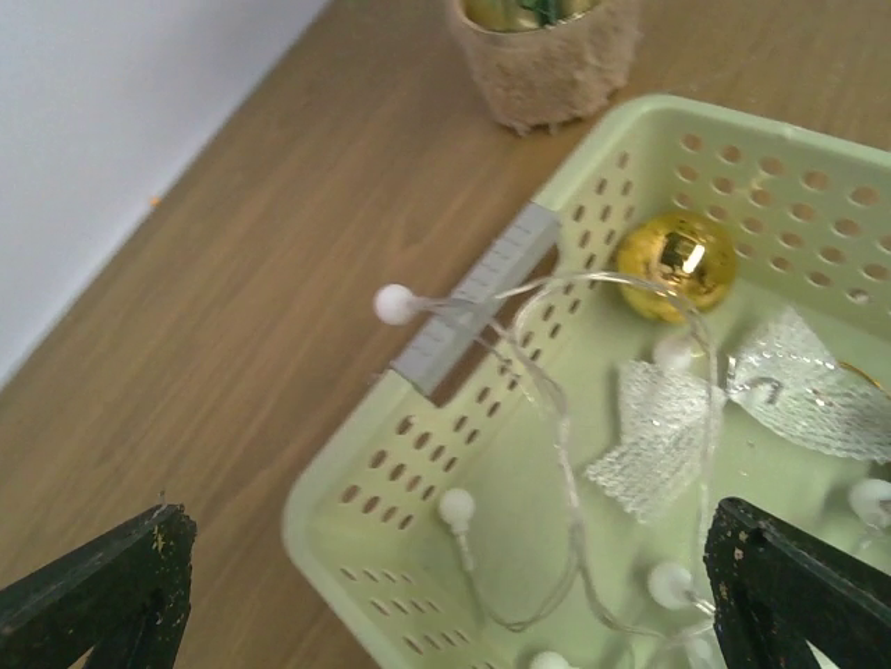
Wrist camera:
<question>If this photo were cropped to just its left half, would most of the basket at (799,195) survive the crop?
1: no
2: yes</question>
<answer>1: no</answer>
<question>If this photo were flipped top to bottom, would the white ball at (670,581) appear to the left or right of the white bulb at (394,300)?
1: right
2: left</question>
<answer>1: right</answer>
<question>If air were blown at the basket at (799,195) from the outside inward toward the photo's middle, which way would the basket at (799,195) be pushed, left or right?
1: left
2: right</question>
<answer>1: left</answer>
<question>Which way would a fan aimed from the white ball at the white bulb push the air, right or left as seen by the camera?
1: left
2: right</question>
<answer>1: left</answer>
